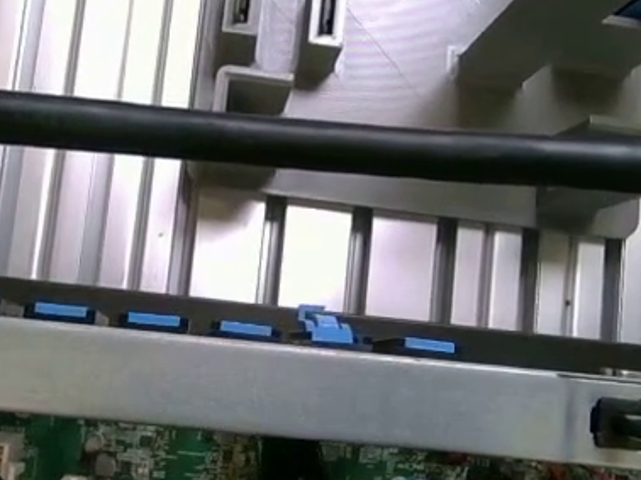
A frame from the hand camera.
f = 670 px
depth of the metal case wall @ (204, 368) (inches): 5
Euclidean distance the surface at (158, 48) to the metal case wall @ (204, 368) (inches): 9
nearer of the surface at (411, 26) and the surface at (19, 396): surface at (19, 396)
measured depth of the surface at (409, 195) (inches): 12
